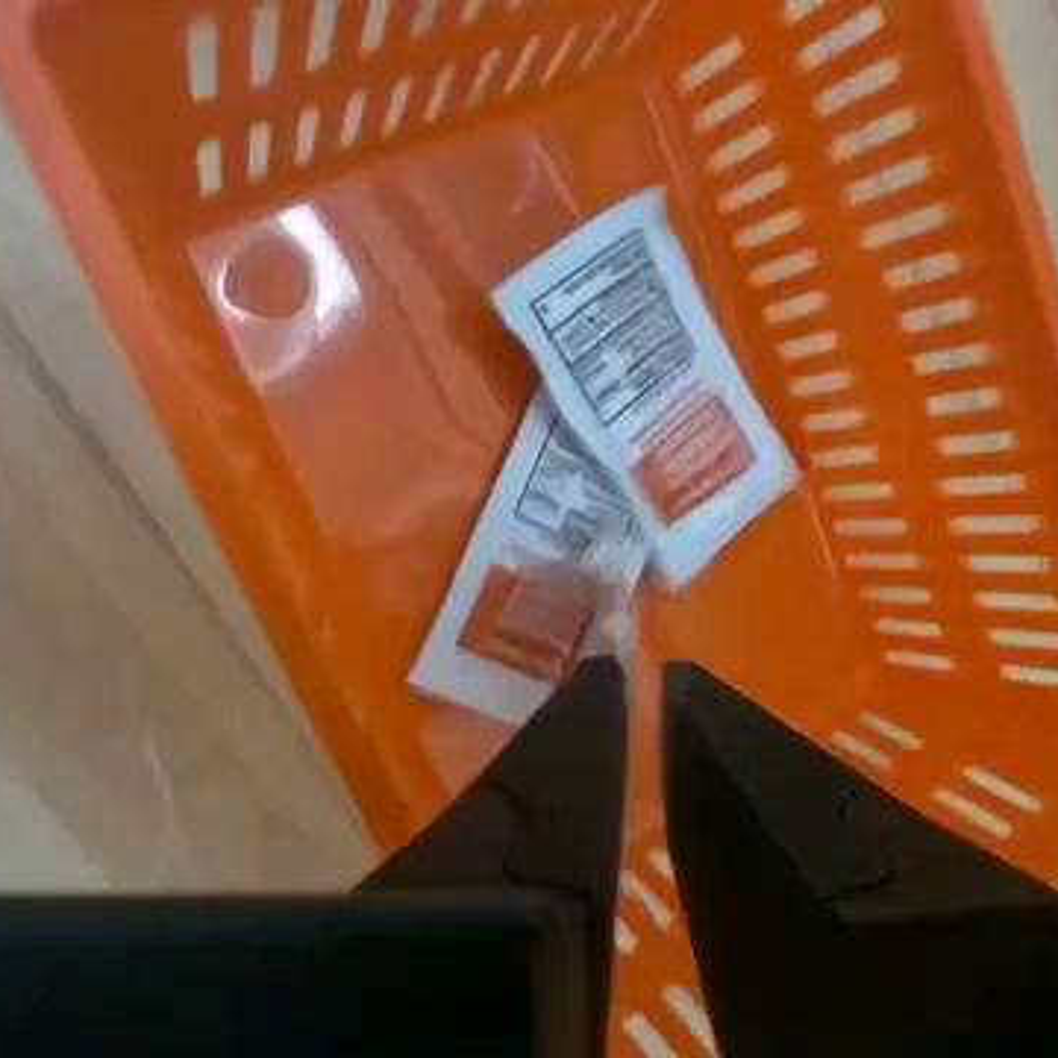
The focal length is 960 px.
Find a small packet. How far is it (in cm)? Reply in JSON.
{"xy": [506, 642], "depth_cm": 15.9}
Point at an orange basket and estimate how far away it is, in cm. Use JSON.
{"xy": [318, 160], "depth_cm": 13.7}
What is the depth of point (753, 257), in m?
0.165
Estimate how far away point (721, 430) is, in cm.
16.8
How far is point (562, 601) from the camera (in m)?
0.162
